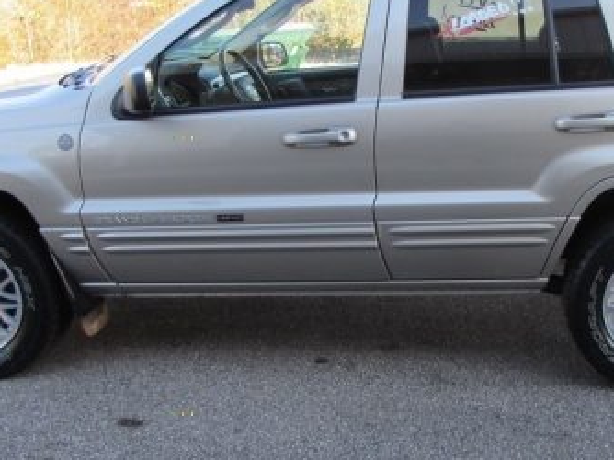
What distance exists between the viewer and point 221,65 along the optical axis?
3678 mm

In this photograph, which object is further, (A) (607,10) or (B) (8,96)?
(B) (8,96)

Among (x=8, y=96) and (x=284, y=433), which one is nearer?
(x=284, y=433)

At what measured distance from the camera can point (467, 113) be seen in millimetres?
3293

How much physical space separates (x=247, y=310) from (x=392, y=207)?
1.47 meters

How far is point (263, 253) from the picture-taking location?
3.60 metres

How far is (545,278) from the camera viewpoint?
3.49 metres

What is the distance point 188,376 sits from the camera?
12.6 ft

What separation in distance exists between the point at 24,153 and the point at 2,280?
0.61 metres

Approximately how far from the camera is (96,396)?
370 centimetres

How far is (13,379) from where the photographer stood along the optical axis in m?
3.92

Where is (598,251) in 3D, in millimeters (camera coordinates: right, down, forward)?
(1210, 89, 3292)

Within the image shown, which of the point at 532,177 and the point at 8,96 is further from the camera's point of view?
the point at 8,96

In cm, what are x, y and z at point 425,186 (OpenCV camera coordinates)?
(50, -18, 340)

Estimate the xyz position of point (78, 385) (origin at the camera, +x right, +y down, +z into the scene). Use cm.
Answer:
(-102, 70, 382)

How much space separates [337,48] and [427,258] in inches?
49.6

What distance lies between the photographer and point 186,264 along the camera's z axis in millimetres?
3703

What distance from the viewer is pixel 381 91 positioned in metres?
3.37

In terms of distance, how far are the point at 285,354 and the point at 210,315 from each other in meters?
0.71

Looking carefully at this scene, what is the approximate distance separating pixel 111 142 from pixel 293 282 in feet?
3.23

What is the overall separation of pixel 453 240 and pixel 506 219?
9.5 inches
